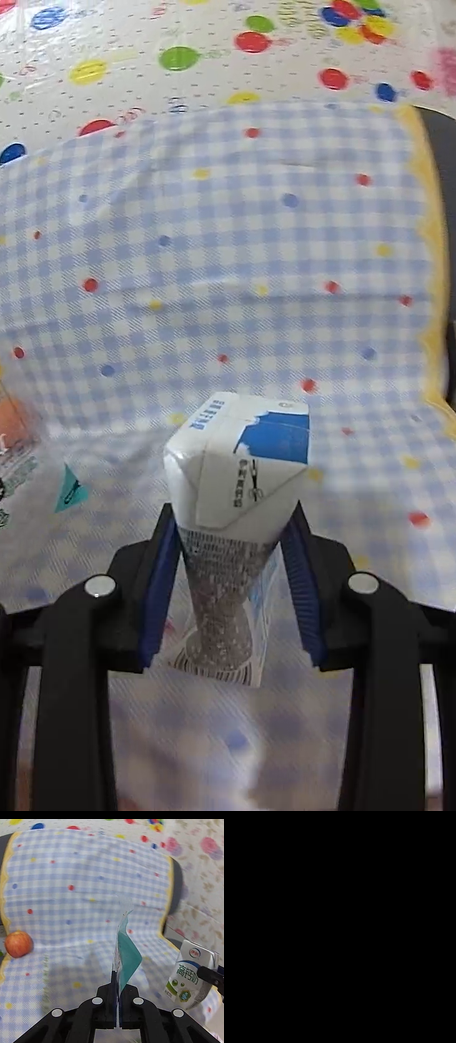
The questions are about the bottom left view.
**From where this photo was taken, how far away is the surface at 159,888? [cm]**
Approximately 43.9 centimetres.

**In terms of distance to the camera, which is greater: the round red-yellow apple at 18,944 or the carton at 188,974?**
The round red-yellow apple.

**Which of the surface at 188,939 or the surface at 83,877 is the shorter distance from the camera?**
The surface at 83,877.

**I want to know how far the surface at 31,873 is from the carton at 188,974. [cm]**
Approximately 40.1 centimetres.

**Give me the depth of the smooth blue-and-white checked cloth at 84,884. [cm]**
Approximately 33.0 centimetres.

